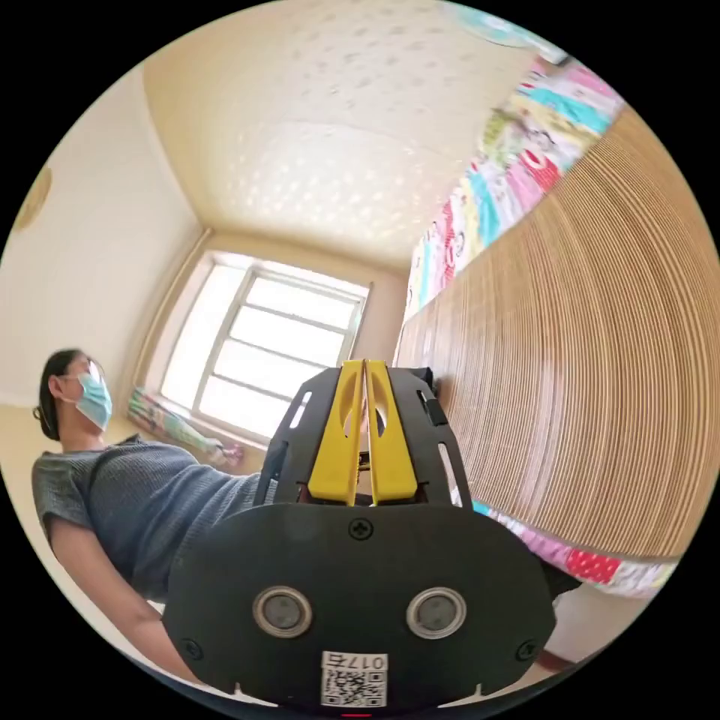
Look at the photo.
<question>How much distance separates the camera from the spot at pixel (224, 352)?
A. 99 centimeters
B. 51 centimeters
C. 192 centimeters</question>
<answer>C</answer>
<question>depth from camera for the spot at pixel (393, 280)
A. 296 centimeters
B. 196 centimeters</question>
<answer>B</answer>
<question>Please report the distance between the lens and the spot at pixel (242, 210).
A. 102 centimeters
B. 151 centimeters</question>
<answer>B</answer>
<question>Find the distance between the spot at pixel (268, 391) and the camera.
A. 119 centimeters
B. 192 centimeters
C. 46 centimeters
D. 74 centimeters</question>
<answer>B</answer>
